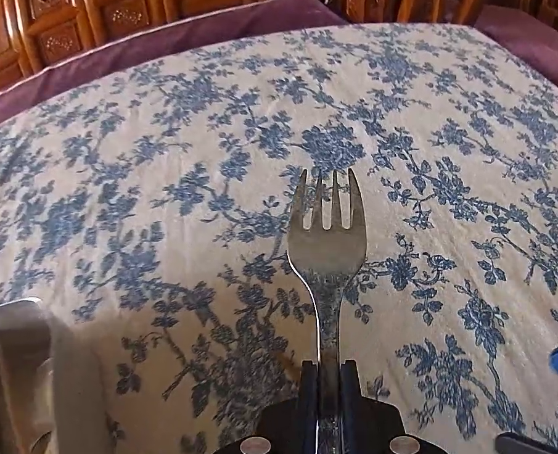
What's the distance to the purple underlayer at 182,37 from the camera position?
~824 millimeters

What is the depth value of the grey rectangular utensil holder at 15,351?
~190 millimeters

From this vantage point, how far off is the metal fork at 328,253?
~153 millimeters

